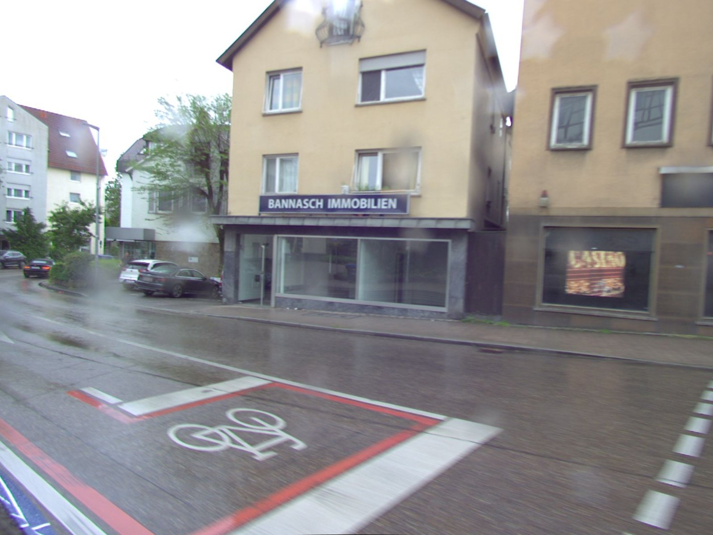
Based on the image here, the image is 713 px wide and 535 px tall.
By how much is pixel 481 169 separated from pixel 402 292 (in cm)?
570

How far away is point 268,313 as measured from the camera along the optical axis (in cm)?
1432

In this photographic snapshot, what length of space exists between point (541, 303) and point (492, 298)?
1.28 metres

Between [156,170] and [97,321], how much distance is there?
38.4 feet

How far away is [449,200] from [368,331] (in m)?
4.73

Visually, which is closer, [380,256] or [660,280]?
[660,280]

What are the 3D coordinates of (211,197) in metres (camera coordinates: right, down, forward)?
(-7.89, -3.69, 24.24)

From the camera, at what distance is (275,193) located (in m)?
15.3

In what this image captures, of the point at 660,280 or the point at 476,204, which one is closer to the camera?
the point at 660,280

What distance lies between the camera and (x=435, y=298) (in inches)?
709

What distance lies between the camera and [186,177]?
26.3 metres

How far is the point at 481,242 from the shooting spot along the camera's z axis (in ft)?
41.3

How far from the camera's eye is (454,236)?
41.4 feet

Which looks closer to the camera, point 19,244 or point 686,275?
point 686,275

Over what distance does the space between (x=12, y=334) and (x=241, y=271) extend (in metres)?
7.20

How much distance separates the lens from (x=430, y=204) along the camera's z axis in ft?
42.7

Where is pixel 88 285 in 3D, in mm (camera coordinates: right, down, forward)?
(-13746, 906, 22849)

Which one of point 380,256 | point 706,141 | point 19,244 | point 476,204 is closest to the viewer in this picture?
point 706,141

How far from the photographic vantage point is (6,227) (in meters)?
47.7

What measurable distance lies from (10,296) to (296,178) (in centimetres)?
1489

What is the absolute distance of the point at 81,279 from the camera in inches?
897

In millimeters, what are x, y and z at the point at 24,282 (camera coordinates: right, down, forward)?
(-23664, 1039, 31739)

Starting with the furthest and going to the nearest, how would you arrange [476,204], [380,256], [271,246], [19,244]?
1. [19,244]
2. [271,246]
3. [380,256]
4. [476,204]
